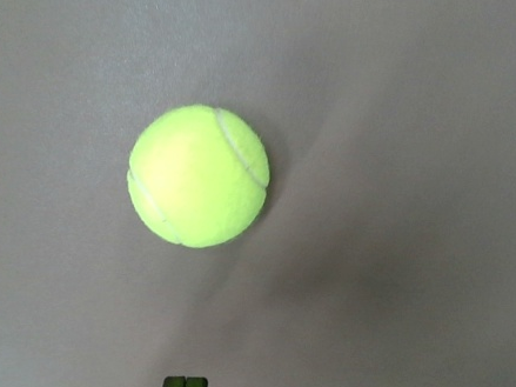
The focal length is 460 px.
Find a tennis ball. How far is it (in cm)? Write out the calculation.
Pixel: (198, 164)
Edges: (185, 244), (210, 107)
Apparent span = √((210 − 185)² + (244 − 107)²) = 139 px
Real span ≈ 5.4 cm
Distance from the camera = focal length × real span / apparent span = 460 × 5.4 / 139 = 17.9 cm
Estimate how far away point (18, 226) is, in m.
0.237
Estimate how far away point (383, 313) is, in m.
0.234
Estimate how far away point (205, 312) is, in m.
0.240
